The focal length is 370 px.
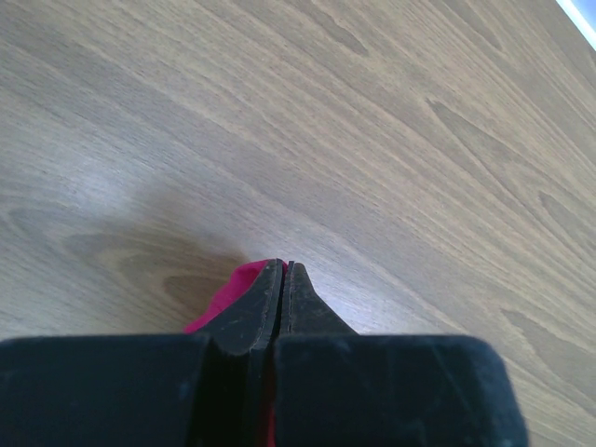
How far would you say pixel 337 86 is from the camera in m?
0.205

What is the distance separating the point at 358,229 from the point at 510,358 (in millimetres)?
161

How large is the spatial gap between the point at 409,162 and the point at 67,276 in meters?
0.191

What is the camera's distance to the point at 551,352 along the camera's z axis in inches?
11.11

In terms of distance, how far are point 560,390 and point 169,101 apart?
348mm

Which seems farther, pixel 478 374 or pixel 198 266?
pixel 198 266

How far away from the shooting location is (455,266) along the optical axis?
0.791 ft

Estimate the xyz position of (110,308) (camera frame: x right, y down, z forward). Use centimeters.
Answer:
(-8.5, 3.6, 16.2)

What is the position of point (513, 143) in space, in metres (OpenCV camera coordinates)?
(0.154, -0.062, 0.262)

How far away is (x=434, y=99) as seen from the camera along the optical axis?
0.232 metres

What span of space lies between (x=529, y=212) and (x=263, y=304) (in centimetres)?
25.3

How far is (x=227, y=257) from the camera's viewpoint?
0.182m

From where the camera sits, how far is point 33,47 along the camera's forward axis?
0.149 m

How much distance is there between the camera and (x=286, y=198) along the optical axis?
194 millimetres

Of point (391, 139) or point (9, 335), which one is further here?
point (391, 139)

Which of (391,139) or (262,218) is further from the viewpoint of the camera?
(391,139)

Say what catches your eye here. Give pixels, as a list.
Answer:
- pink cloth (223, 299)

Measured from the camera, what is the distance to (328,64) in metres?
0.202
